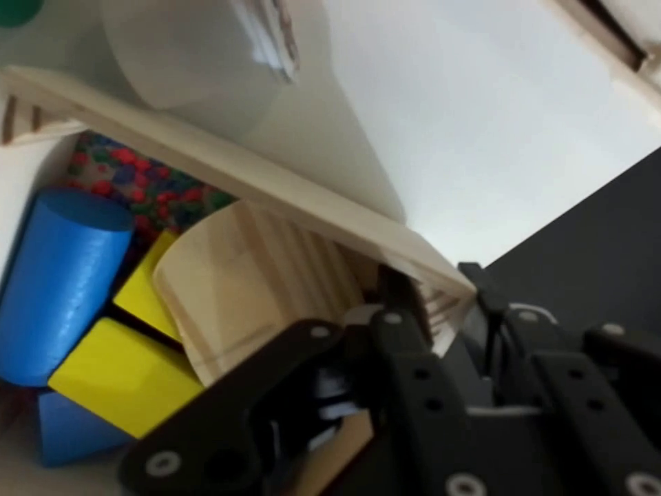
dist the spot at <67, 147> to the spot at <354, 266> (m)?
0.107
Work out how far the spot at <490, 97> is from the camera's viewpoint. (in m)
0.196
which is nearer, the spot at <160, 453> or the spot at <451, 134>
spot at <160, 453>
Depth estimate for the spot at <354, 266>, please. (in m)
0.190
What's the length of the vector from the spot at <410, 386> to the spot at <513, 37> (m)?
0.153
